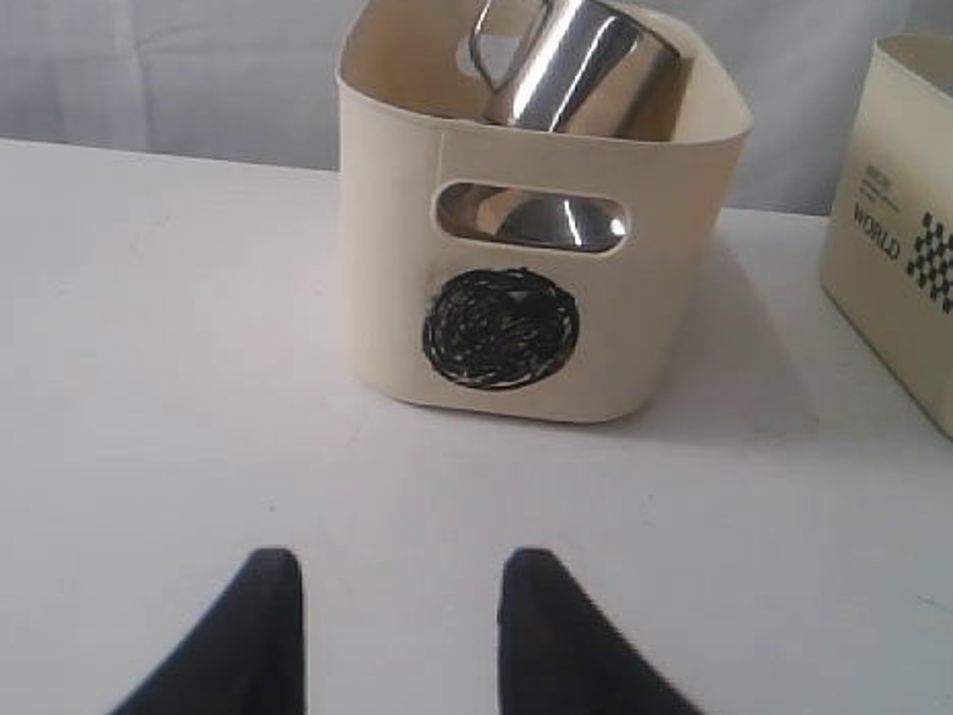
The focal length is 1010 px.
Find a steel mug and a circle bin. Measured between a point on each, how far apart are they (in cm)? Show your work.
Steel mug: at (586, 66), depth ≈ 52.6 cm
Circle bin: at (471, 323), depth ≈ 43.7 cm
Gap across the image ≈ 15.1 cm
Depth gap = 52.6 − 43.7 = 8.9 cm
Straight-line distance = √(gap across the image² + depth gap²) = √(15.1² + 8.9²) = 17.5 cm
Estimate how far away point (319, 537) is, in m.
0.392
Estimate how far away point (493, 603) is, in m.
0.369
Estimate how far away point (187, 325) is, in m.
0.525
